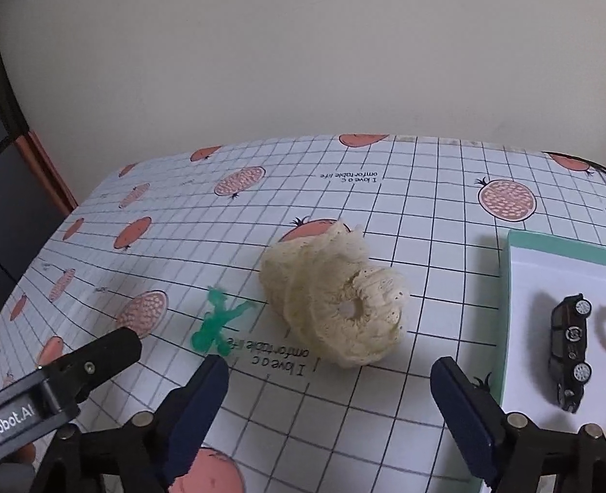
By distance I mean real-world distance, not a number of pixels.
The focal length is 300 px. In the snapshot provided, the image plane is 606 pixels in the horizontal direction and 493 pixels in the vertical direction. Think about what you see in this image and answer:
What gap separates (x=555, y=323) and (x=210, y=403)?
0.187 meters

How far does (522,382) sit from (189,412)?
6.96 inches

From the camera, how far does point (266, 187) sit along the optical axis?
14.13 inches

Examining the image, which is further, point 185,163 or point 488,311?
point 185,163

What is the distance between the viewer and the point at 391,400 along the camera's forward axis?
15.2cm

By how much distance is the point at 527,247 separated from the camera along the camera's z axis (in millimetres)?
176

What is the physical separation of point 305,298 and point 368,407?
76 mm

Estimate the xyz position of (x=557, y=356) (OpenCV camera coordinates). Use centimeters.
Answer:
(14.1, 5.8, 11.2)

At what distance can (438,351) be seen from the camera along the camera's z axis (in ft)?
0.541

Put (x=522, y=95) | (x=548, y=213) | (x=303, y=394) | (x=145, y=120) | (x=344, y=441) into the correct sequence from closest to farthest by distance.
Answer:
(x=344, y=441)
(x=303, y=394)
(x=548, y=213)
(x=522, y=95)
(x=145, y=120)

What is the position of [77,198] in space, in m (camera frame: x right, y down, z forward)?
(-1.125, -0.271, 1.162)

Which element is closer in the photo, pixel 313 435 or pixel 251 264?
pixel 313 435

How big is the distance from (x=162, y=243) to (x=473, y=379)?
0.350 metres

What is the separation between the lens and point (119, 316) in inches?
10.67

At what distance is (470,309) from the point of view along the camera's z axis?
0.583 ft

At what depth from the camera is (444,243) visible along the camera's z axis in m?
0.225

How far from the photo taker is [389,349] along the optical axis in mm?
166

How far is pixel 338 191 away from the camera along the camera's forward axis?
0.312m

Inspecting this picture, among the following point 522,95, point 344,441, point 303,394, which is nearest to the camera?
point 344,441

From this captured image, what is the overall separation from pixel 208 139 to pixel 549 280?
1.948 feet

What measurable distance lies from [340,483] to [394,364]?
8.1 centimetres

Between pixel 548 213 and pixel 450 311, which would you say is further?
pixel 548 213

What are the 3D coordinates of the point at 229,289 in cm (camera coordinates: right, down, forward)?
(-6.4, 3.6, 25.3)
